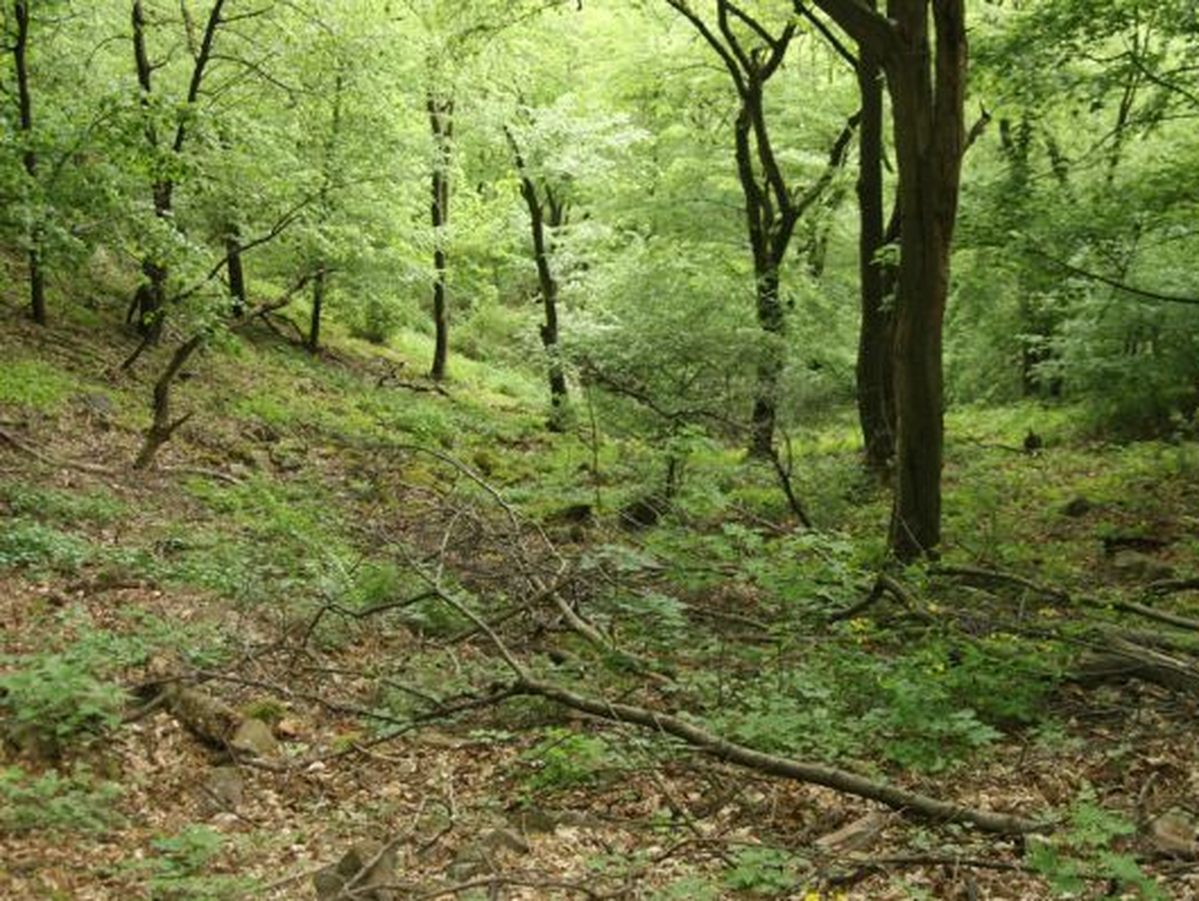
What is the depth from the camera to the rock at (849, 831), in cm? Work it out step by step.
Opposite edges: (820, 850), (891, 814)
Real size parallel to the image plane: about 31.8 cm
Apparent size = sqrt((891 - 820)^2 + (850 - 814)^2) = 80 px
Focal length: about 1000 px
Distance from the camera = focal length * real size / apparent size = 1000 * 31.8 / 80 = 397.5 cm
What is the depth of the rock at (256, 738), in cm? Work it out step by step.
Opposite edges: (230, 743), (278, 743)
Real size parallel to the image plane: about 23.6 cm
Apparent size = 278 - 230 = 48 px
Distance from the camera = focal length * real size / apparent size = 1000 * 23.6 / 48 = 491.7 cm
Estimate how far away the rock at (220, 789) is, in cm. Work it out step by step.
Opposite edges: (224, 765), (224, 812)
Real size parallel to the image plane: about 21.0 cm
Apparent size = 812 - 765 = 47 px
Distance from the camera = focal length * real size / apparent size = 1000 * 21.0 / 47 = 446.8 cm
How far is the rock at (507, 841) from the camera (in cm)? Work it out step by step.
Opposite edges: (484, 840), (530, 847)
Real size parallel to the image plane: about 19.0 cm
Apparent size = sqrt((530 - 484)^2 + (847 - 840)^2) = 47 px
Distance from the camera = focal length * real size / apparent size = 1000 * 19.0 / 47 = 404.3 cm
